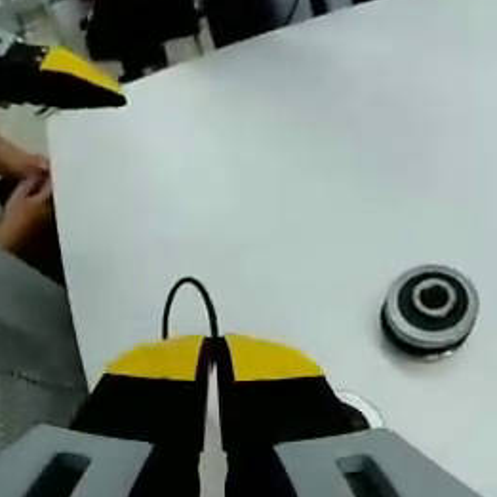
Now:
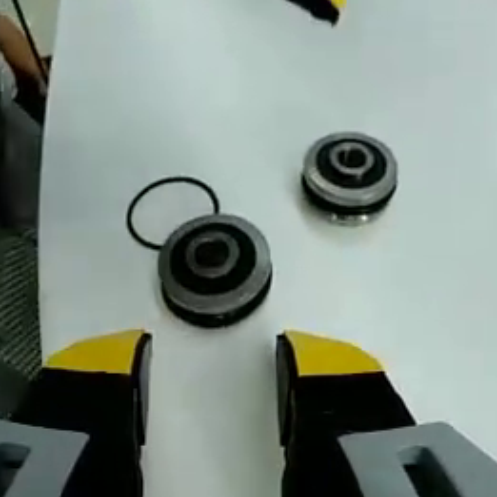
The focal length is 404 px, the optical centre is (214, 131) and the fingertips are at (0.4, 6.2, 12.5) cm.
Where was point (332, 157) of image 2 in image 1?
[414, 298]
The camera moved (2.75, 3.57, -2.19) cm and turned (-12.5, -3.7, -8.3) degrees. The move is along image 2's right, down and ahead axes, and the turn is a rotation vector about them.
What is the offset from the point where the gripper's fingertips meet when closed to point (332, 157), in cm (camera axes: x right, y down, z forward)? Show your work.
In image 1: (414, 298)
Lens distortion: too large to triangulate
Estimated depth ≈ 16.7 cm
Right of the camera = (x − centre x) × depth ÷ focal length = (332 − 214) × 16.7 ÷ 404 = 4.9 cm
Down from the camera = (y − centre y) × depth ÷ focal length = (157 − 131) × 16.7 ÷ 404 = 1.1 cm
From the fingertips = (right, down, depth) − fingertips = (4.9, 1.1, 16.7) − (0.4, 6.2, 12.5) = (4.5, -5.1, 4.2) cm
Between the fingers? no
